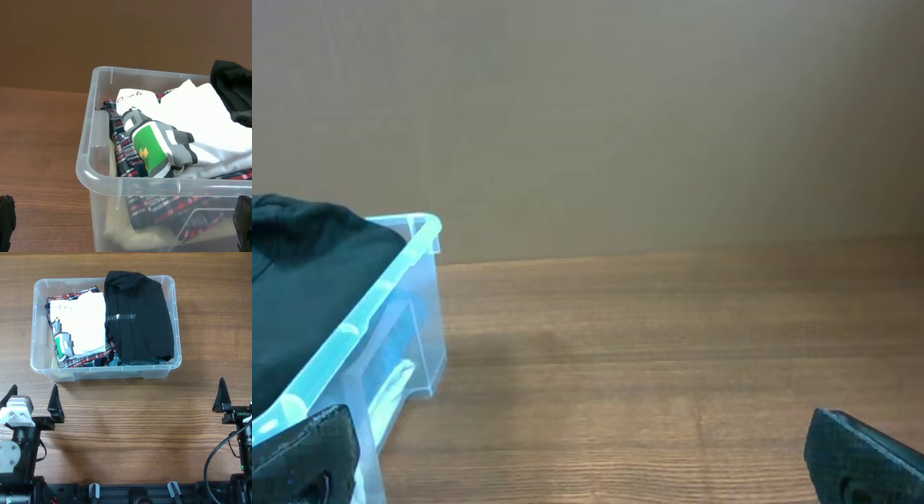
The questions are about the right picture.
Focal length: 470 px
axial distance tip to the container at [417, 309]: 0.252 metres
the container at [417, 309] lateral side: Left
